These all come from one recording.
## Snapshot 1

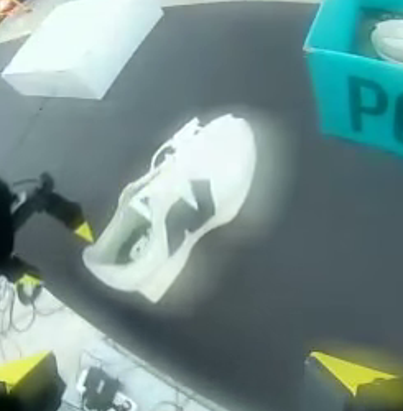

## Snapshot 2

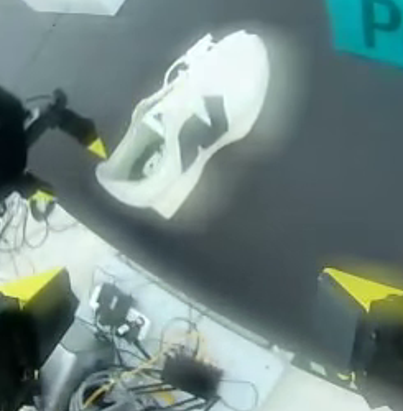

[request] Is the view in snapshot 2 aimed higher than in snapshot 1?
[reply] No.
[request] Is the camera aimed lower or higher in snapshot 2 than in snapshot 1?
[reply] Lower.
